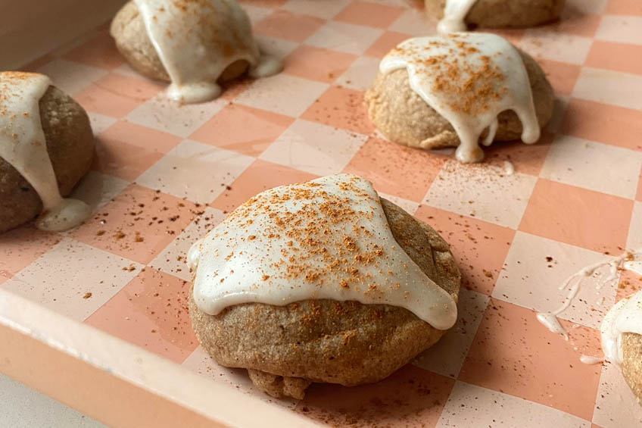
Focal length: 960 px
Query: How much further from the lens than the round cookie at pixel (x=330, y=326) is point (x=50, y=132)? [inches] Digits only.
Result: 2.4
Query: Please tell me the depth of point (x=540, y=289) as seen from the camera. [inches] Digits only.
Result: 10.6
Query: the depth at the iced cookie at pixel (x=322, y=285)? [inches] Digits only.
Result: 9.2
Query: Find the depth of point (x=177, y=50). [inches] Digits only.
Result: 13.9
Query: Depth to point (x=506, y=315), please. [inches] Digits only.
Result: 10.3
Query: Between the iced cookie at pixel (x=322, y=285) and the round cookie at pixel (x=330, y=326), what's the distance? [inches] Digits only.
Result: 0.4
